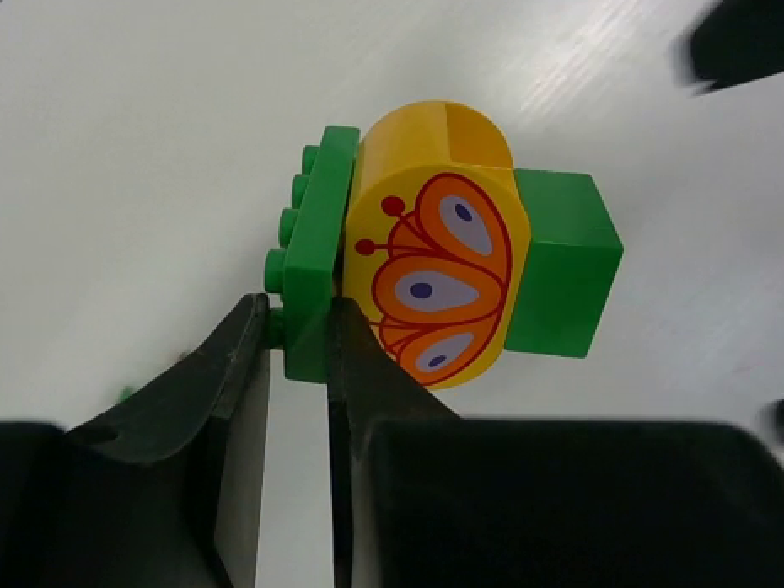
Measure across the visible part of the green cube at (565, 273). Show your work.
True span ≈ 4.3 cm
Edge pixels: (561, 357), (570, 173)
Span in the image = √((570 − 561)² + (357 − 173)²) = 184 px
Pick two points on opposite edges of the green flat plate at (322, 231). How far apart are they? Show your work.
True span ≈ 6.1 cm
Edge pixels: (286, 379), (322, 137)
Span in the image = √((322 − 286)² + (379 − 137)²) = 245 px
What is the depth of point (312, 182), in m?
0.151
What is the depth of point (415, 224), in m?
0.136
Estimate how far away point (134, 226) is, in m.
0.366
